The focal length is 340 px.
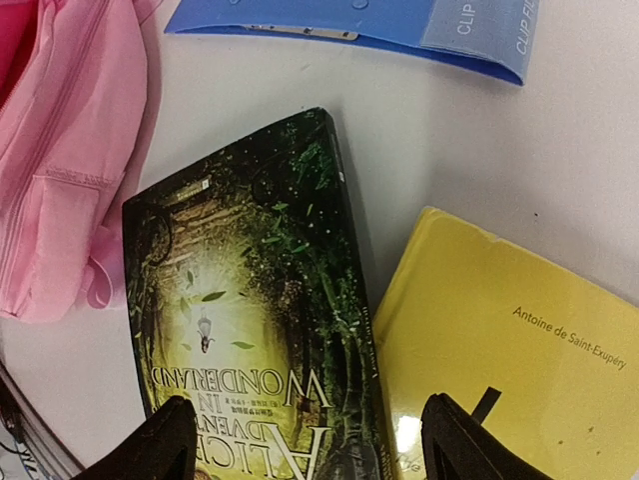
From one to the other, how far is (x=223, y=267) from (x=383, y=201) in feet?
0.258

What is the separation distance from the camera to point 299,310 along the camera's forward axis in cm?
13.5

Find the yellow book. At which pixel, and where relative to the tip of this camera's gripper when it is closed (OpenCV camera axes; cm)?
(499, 340), offset (6.8, -1.4, 1.9)

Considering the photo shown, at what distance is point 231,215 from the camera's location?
6.11 inches

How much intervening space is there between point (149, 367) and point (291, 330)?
0.344 ft

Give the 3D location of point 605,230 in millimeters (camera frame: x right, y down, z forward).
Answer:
(123, -4, 108)

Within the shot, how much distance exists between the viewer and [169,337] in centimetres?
17.0

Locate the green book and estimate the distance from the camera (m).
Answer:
[260,330], 0.142 m

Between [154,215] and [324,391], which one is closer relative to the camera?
[324,391]

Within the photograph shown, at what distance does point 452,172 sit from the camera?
0.450 ft

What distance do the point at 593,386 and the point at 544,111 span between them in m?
0.117

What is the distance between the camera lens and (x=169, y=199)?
178 millimetres

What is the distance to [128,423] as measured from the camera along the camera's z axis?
0.218 m

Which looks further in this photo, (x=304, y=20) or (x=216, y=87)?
(x=216, y=87)

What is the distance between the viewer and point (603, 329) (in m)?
0.097

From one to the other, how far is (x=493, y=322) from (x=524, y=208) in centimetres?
4.9

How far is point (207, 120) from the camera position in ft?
0.637

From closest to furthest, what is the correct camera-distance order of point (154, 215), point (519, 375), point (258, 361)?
point (519, 375), point (258, 361), point (154, 215)

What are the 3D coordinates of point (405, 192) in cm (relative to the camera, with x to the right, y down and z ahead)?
(4.1, -2.1, 14.5)
